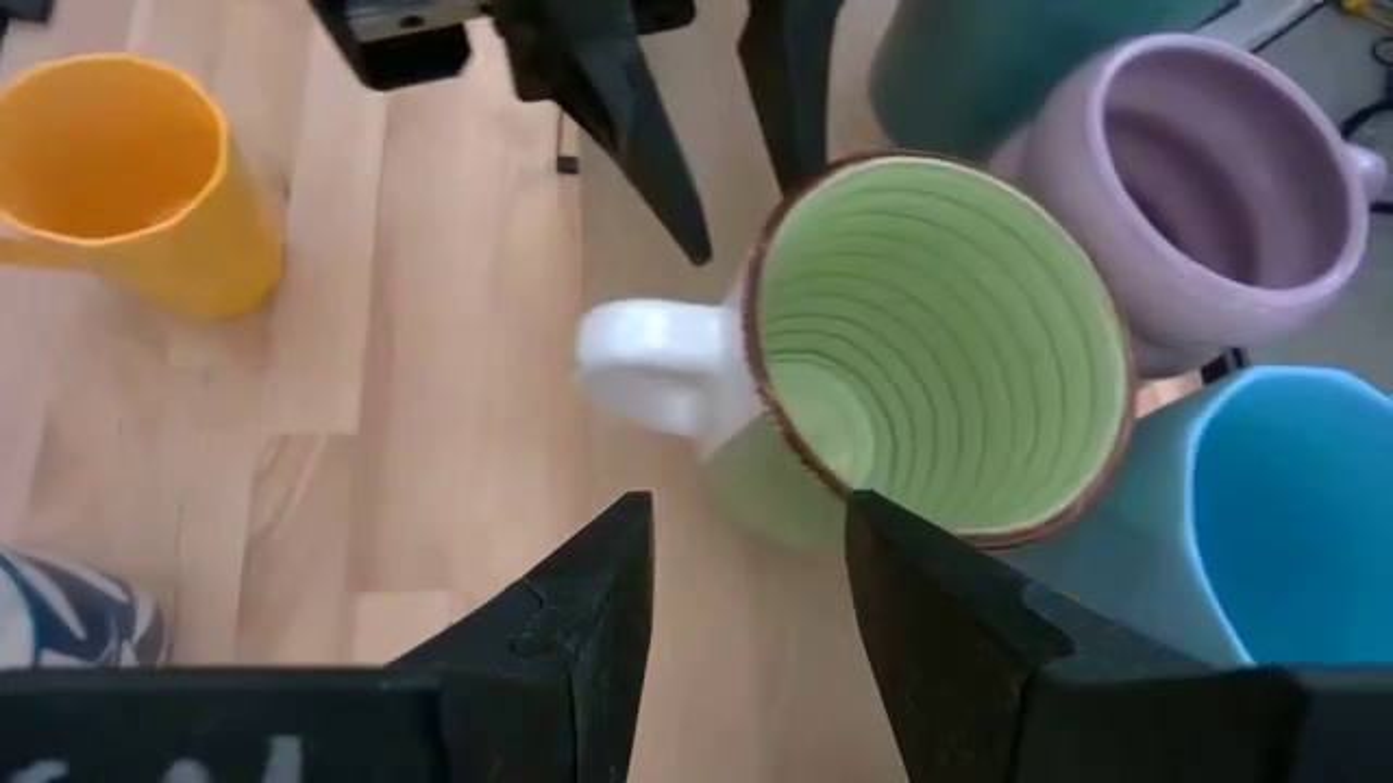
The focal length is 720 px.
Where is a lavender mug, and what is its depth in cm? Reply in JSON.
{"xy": [1178, 155], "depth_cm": 20.1}
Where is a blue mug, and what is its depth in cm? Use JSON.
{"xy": [1226, 553], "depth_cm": 22.1}
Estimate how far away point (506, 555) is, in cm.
35.6
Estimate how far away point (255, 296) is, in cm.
36.0
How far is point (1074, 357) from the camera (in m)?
0.150
